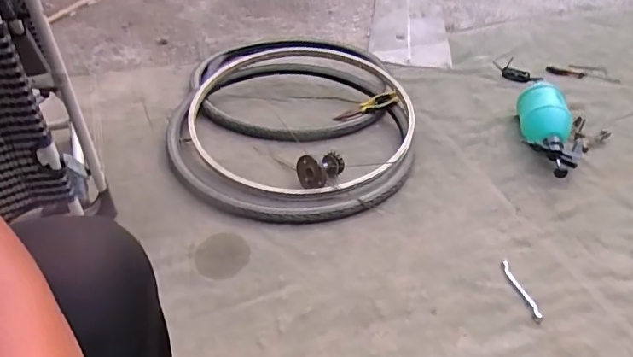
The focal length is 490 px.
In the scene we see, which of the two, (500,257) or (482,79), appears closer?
(500,257)

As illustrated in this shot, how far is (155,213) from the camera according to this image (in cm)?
114.6

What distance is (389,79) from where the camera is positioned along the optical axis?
1352mm

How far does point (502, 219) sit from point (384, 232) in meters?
0.26

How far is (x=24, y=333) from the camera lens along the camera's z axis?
23.8cm

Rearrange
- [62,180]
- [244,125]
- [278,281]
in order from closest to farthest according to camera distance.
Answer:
[62,180], [278,281], [244,125]

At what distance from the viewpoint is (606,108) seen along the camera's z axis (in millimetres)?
1387

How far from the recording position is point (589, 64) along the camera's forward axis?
1.57 meters

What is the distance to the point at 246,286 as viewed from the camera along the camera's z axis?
3.069 feet

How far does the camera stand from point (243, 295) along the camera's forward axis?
0.92 metres

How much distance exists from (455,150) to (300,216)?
44.8cm

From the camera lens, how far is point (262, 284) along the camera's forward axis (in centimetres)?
93.8

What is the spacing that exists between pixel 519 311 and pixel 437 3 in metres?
1.35

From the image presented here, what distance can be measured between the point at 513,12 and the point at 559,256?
1403 millimetres

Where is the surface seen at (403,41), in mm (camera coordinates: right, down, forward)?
(298, -471, 1681)

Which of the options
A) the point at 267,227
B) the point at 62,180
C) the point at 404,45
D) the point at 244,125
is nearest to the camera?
the point at 62,180

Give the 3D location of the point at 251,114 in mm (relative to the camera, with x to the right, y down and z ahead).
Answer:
(-188, -183, 1410)

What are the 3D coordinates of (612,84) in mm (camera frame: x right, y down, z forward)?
(892, -284, 1475)

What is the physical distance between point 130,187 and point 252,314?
509mm

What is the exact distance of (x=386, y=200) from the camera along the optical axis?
1120 mm

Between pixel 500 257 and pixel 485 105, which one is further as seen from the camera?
pixel 485 105

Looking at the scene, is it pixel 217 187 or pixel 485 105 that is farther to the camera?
pixel 485 105

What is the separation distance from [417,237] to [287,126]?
0.49 meters
